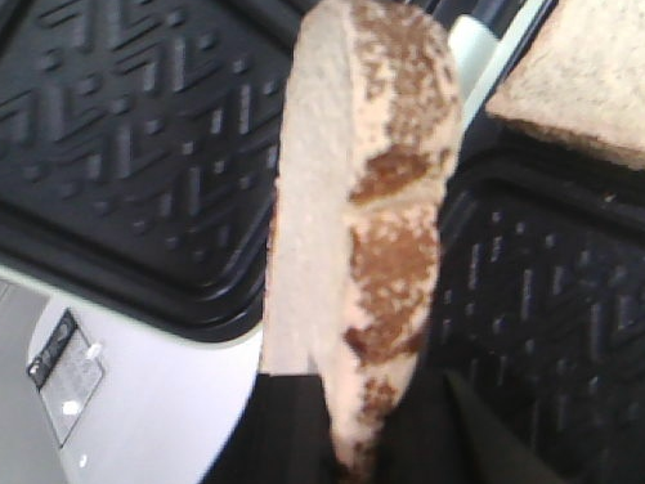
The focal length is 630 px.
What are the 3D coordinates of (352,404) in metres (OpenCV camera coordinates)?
(0.004, 0.024, 0.093)

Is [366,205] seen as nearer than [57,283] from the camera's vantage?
Yes

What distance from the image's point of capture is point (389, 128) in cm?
8.2

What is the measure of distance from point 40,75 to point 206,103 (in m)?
0.051

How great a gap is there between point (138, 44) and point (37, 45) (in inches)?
1.15

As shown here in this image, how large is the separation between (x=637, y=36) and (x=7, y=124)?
199 millimetres

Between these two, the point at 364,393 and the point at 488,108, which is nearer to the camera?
the point at 364,393

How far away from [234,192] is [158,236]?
0.031 metres

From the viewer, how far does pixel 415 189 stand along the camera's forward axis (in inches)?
3.44

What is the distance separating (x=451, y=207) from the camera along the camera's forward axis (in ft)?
0.748

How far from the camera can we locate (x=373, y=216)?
87 mm

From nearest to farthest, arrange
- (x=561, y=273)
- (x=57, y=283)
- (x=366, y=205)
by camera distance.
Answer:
(x=366, y=205)
(x=561, y=273)
(x=57, y=283)

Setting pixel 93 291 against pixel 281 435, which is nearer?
pixel 281 435

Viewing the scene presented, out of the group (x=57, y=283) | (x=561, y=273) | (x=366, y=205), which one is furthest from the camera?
(x=57, y=283)

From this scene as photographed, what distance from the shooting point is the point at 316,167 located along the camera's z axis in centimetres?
10.4

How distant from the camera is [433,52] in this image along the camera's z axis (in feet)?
0.298

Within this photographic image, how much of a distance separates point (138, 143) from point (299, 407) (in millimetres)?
145

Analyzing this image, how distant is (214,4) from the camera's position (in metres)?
0.214

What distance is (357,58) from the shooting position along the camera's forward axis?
8.6 centimetres

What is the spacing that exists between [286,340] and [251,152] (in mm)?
117

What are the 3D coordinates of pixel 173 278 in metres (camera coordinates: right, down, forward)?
(-0.054, 0.013, 0.231)

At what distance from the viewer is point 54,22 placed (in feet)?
0.653

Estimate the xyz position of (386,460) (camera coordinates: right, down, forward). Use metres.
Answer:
(0.010, 0.033, 0.094)
